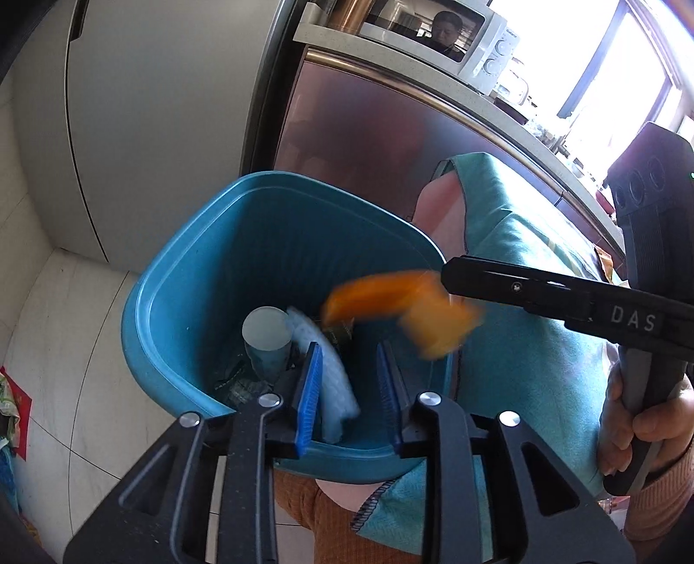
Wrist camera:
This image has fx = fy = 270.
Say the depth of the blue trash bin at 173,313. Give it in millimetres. I'd estimate 151 millimetres.
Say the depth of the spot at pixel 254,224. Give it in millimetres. I'd estimate 222 millimetres.
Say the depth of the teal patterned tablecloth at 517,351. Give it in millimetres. I'd estimate 125 millimetres.
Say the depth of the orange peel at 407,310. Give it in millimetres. I'd estimate 137 millimetres.
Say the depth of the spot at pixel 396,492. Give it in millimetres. I'd estimate 94 millimetres.
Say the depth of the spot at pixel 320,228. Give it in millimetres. I'd estimate 239 millimetres.
